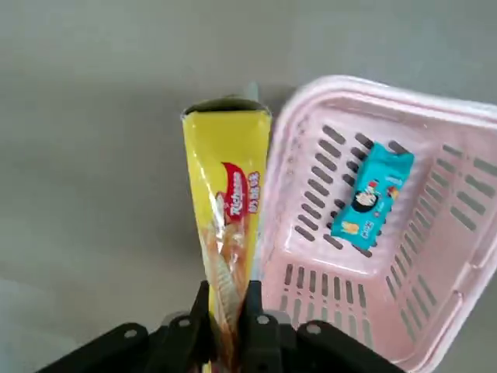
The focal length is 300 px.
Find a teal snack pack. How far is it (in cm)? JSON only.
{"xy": [384, 172], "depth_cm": 35.0}
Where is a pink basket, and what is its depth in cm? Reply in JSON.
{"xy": [402, 297], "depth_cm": 35.2}
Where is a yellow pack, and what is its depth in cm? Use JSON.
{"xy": [225, 130], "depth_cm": 11.5}
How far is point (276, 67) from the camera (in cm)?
36.8
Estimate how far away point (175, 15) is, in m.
0.373
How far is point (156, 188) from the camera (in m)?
0.460
